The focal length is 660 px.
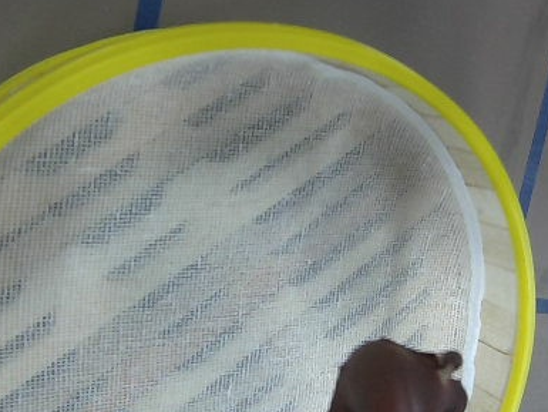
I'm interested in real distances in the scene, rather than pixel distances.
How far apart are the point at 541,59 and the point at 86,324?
299mm

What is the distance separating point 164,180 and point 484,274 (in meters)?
0.127

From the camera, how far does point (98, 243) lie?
0.209 m

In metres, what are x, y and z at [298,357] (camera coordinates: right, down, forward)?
(0.009, 0.057, 0.246)

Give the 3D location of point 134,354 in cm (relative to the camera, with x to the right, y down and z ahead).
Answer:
(-4.6, 4.9, 22.1)

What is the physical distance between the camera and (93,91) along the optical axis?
18.8 cm

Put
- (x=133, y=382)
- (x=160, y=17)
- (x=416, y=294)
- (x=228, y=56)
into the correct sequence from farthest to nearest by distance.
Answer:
1. (x=160, y=17)
2. (x=416, y=294)
3. (x=133, y=382)
4. (x=228, y=56)

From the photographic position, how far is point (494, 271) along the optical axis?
247 mm

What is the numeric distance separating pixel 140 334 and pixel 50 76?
93 mm

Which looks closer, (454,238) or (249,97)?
(249,97)

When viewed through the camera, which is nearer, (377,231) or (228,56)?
(228,56)

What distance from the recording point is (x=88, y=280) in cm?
21.0

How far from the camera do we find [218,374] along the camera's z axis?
235mm

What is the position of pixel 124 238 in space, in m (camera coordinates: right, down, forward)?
(-0.047, 0.010, 0.212)

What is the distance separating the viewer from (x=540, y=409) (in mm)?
438

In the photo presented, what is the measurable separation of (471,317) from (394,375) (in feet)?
0.428

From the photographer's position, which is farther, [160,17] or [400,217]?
[160,17]

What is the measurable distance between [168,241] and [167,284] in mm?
15

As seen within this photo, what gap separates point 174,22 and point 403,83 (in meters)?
0.128

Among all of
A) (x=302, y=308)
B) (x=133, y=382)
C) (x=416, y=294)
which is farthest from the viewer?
(x=416, y=294)

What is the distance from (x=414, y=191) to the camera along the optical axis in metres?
0.251

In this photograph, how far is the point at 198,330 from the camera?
22.8 cm

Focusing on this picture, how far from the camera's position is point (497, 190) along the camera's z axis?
0.744ft
